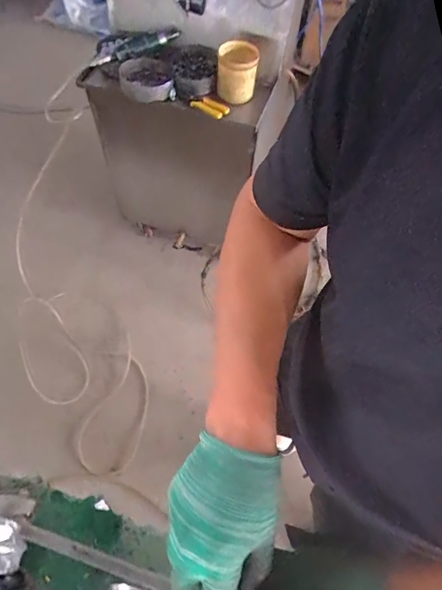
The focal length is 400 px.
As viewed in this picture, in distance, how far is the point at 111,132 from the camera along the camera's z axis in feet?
4.023

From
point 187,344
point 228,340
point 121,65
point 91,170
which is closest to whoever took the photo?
point 228,340

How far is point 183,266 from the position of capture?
1.741 meters

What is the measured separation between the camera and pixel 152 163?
1.502 metres

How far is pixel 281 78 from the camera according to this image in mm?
1127

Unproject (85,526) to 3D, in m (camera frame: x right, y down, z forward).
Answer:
(-0.421, 0.719, 1.252)

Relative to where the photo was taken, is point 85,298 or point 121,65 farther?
point 85,298

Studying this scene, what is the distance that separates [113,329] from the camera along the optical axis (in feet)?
5.185

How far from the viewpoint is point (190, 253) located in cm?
175.0

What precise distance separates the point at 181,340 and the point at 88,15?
78.41 inches

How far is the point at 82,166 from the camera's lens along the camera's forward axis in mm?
1406

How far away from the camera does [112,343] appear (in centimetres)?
152.4

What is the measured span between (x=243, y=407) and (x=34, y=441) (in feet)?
4.730

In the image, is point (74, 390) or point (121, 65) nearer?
point (121, 65)

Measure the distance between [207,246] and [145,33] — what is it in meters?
0.755

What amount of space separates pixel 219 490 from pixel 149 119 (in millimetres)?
1227

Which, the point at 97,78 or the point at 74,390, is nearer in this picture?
the point at 97,78

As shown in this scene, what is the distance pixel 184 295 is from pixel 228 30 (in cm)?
95.8

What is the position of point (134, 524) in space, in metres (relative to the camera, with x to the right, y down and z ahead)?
(-0.278, 0.735, 1.295)

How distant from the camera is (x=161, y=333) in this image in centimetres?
161.4

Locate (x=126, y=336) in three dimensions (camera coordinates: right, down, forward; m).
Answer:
(-0.364, 0.161, 1.556)

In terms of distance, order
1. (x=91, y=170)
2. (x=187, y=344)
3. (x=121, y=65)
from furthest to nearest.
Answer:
(x=187, y=344) → (x=91, y=170) → (x=121, y=65)

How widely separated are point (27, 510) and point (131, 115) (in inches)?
49.01
